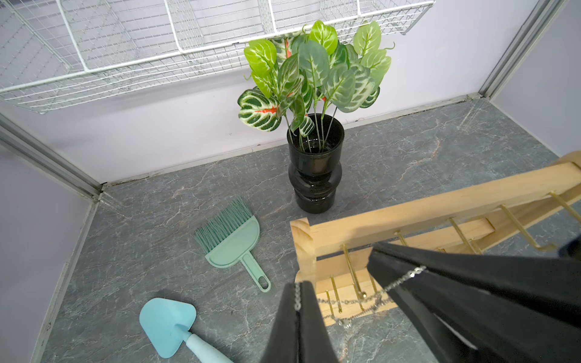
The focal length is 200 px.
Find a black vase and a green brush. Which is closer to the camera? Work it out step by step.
Black vase: pixel (315, 171), depth ≈ 33.7 cm
Green brush: pixel (227, 237), depth ≈ 42.6 cm
Compare the depths: 33.7 < 42.6
Closer to the camera: black vase
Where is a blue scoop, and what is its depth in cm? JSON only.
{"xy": [166, 316], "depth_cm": 35.1}
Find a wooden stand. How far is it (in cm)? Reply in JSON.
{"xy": [503, 199], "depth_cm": 14.5}
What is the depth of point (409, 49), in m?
0.49
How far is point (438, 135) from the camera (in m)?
0.54
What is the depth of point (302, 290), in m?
0.09
